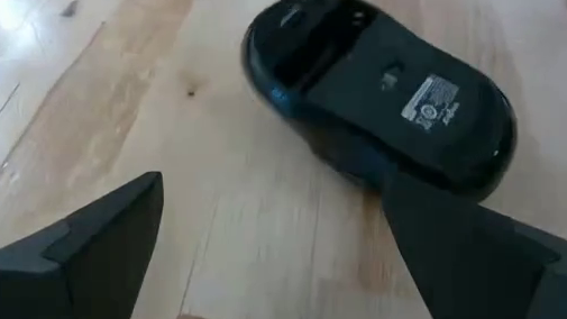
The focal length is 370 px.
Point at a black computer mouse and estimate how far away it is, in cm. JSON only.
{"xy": [377, 89], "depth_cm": 12.9}
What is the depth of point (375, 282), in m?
0.122
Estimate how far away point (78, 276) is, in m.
0.062
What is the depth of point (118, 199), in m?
0.085
